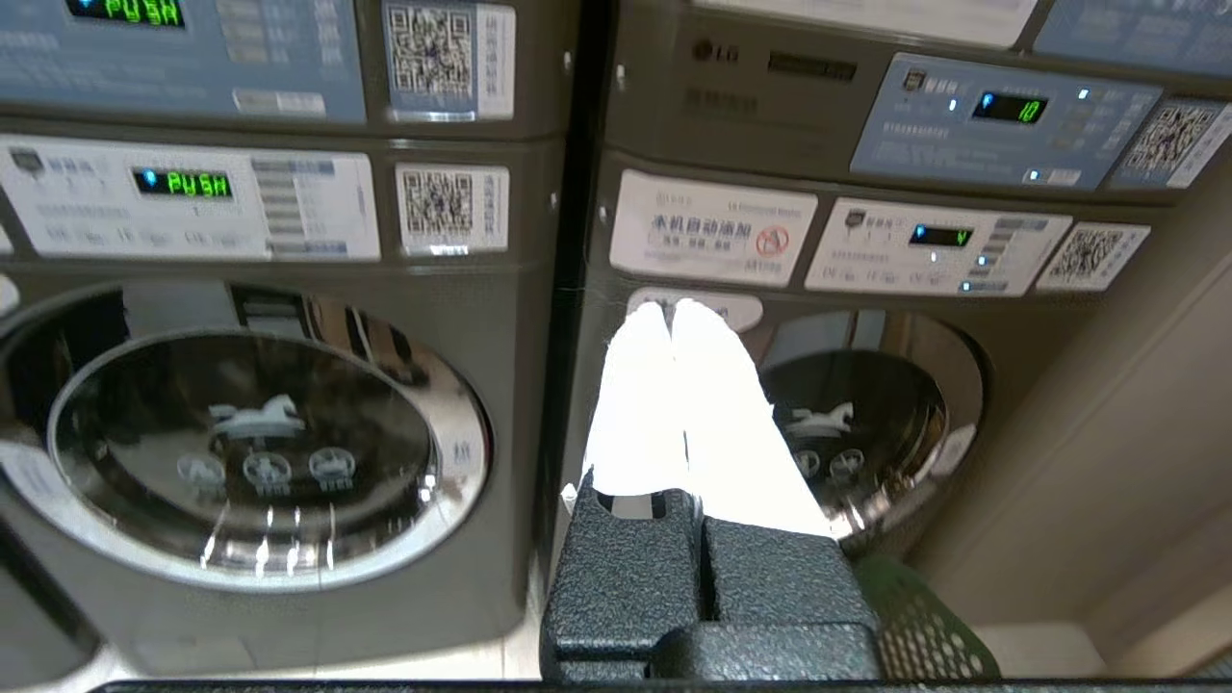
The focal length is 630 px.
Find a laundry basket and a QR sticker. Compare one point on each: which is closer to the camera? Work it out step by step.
Laundry basket: at (930, 646), depth ≈ 105.3 cm
QR sticker: at (429, 32), depth ≈ 48.3 cm
Comparison: 48.3 < 105.3
Closer: QR sticker
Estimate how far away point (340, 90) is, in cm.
49.4
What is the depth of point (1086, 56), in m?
0.537
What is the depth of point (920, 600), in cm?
106.3
